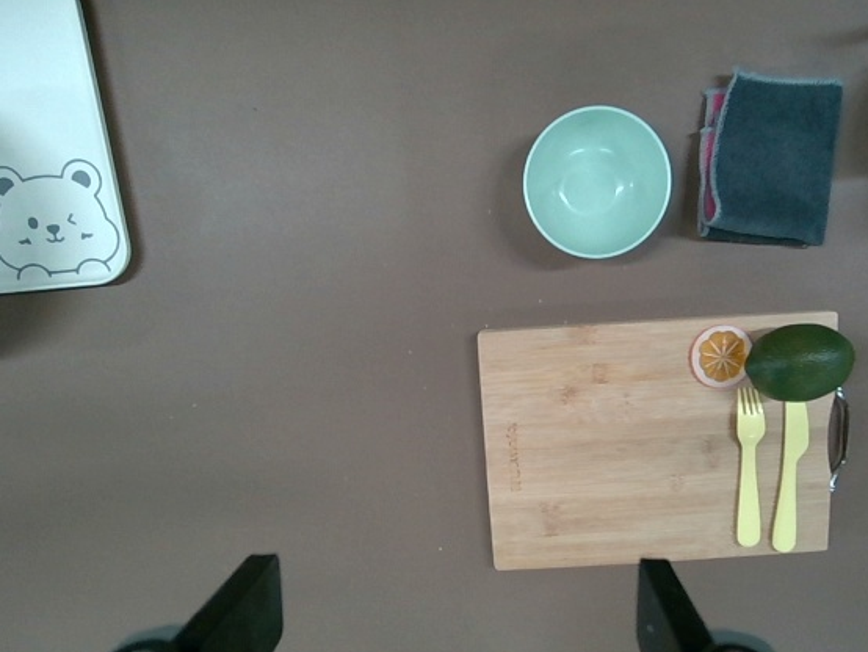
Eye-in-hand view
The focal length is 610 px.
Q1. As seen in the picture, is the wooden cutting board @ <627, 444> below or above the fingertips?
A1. Above

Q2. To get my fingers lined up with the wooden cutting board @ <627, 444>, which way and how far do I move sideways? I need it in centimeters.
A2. 13.0cm to the right

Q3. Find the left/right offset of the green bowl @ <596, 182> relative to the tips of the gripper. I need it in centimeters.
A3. 9.4cm to the right

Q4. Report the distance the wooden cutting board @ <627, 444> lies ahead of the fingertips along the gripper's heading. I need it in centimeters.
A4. Approximately 40.1cm

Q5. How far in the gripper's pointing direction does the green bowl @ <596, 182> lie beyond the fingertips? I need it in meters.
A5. Approximately 0.385m

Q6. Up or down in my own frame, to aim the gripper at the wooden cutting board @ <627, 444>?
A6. Down

